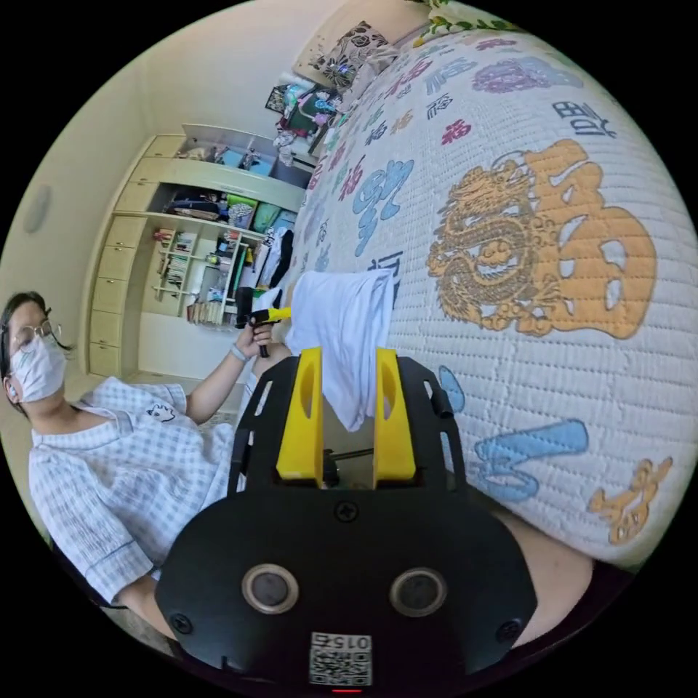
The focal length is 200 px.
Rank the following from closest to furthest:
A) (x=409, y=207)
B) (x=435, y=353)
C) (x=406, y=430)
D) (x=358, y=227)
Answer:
(x=406, y=430), (x=435, y=353), (x=409, y=207), (x=358, y=227)

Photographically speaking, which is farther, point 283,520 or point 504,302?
point 504,302

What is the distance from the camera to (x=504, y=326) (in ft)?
0.34

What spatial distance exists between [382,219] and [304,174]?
2.69 metres

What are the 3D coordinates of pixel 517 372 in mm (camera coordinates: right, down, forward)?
(97, 11, 92)

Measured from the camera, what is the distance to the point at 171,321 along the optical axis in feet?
6.64

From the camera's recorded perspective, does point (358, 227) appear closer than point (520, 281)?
No

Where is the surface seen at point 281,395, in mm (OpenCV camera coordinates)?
(-28, 18, 85)

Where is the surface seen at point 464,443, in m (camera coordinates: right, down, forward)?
(0.081, 0.062, 0.118)

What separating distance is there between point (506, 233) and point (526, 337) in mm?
75

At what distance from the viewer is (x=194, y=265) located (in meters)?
2.00

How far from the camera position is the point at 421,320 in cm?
16.3

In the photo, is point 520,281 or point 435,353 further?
point 435,353

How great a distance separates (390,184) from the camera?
224 mm

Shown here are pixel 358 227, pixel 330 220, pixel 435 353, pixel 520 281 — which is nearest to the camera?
pixel 520 281

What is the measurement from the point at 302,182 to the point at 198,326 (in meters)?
2.26

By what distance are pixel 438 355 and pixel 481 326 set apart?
0.04m

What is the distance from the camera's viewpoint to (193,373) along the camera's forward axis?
2281 millimetres

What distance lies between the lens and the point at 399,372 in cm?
9.8

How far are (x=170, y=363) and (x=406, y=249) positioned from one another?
3.07 meters

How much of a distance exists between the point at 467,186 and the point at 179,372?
10.330 feet

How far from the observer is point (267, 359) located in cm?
57.2

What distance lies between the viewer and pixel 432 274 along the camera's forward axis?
0.16m
